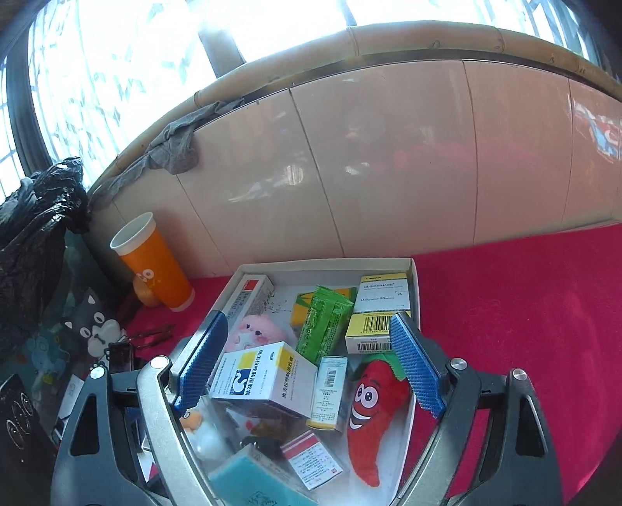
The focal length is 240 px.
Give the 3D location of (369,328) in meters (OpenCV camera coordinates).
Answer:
(0.051, 0.062, 0.189)

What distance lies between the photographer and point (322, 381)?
0.184m

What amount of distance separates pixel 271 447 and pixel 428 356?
154mm

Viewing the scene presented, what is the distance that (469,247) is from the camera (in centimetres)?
28.6

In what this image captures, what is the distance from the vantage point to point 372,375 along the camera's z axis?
168 millimetres

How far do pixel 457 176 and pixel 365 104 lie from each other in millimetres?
138

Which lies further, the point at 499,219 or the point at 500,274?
the point at 499,219

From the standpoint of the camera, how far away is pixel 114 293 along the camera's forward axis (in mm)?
423

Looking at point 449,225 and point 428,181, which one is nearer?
point 428,181

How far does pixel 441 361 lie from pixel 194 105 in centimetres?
36.6

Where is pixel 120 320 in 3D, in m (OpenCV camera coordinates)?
(-0.394, 0.138, 0.376)

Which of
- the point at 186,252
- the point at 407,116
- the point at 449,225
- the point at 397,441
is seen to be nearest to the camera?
the point at 397,441

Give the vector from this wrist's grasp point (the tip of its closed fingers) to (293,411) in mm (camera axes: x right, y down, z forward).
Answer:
(-11, 78, 19)

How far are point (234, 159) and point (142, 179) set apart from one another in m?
0.179

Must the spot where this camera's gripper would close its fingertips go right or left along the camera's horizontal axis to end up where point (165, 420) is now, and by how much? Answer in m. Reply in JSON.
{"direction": "left", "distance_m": 0.041}

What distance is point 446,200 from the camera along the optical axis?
0.850ft

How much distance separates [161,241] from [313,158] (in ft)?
0.852

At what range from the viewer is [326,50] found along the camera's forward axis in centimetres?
20.2

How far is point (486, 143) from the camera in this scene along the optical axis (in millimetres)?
201

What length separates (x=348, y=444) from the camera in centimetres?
14.9

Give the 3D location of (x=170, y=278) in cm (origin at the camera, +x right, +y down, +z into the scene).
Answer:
(-22.3, 3.9, 34.2)

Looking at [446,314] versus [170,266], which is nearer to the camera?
[446,314]

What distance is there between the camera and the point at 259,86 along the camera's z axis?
0.241 meters

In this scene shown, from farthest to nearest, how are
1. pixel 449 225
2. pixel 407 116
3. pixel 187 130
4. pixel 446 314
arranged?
pixel 449 225
pixel 187 130
pixel 446 314
pixel 407 116

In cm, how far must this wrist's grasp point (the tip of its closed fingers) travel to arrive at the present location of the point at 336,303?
10.3

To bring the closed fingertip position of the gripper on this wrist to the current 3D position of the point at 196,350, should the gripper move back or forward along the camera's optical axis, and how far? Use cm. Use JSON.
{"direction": "back", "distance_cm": 4.9}

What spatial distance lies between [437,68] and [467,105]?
53 millimetres
